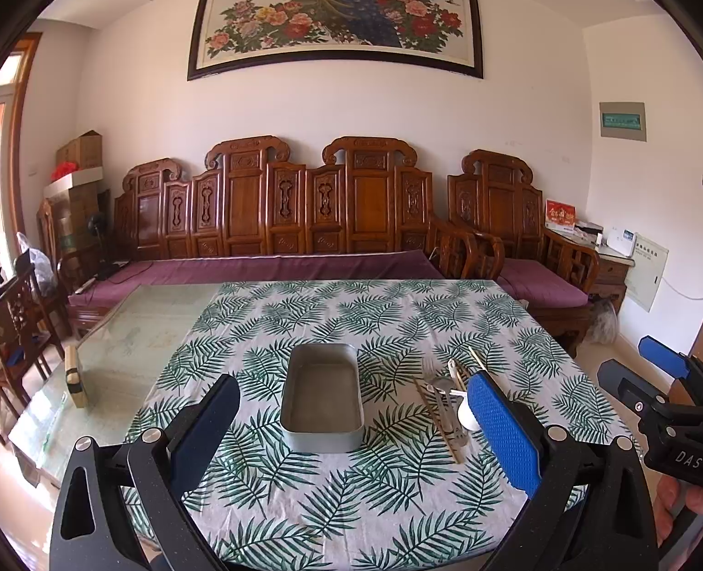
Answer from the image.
the point at (x=260, y=160) depth (from camera): 1424 mm
the point at (x=117, y=334) range from camera: 595 mm
more distant: the point at (x=435, y=281) or the point at (x=180, y=122): the point at (x=180, y=122)
farther from viewpoint the point at (x=209, y=446) vs the point at (x=141, y=280): the point at (x=141, y=280)
camera depth of the point at (x=590, y=233): 1430 mm
